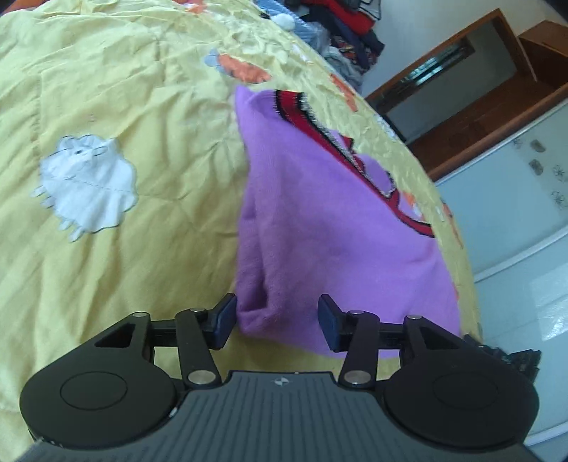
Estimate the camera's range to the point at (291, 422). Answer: 46 mm
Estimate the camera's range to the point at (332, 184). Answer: 262 mm
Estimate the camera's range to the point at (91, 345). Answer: 61 mm
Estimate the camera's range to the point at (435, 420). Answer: 41 mm
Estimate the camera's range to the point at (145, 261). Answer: 130 mm
